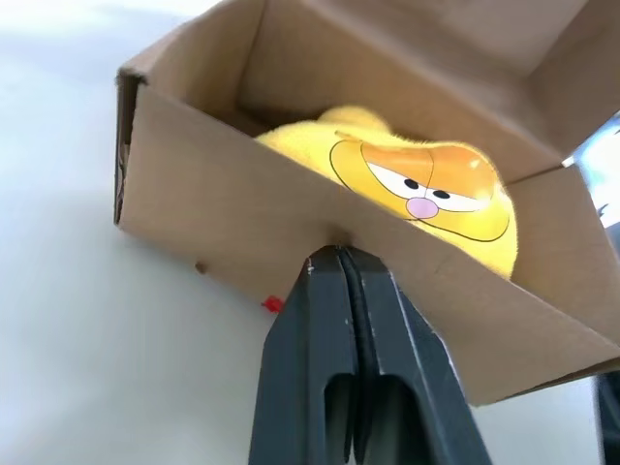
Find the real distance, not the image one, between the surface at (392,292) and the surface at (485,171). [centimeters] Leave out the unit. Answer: 9.0
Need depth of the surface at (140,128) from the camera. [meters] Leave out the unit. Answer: 0.086
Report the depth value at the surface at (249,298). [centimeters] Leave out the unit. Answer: 12.5
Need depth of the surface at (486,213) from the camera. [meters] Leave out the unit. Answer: 0.125
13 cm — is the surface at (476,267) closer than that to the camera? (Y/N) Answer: Y
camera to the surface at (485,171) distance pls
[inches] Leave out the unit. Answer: 5.4
